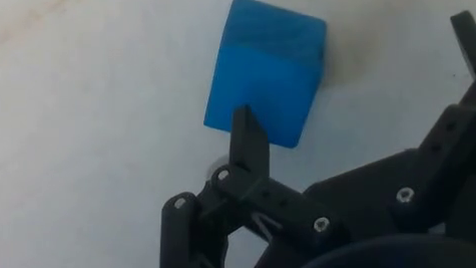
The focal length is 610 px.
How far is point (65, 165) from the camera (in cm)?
39.8
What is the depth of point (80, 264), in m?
0.461
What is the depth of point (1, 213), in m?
0.434
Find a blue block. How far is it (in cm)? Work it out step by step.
Pixel: (269, 69)
Edge pixels: (218, 59), (318, 86)
Size in pixels = √((318 - 218)² + (86 - 59)²) = 104 px
Physical size ≈ 4.7 cm
Depth = focal length · physical size / size in pixels = 610 · 4.7 / 104 = 27.6 cm
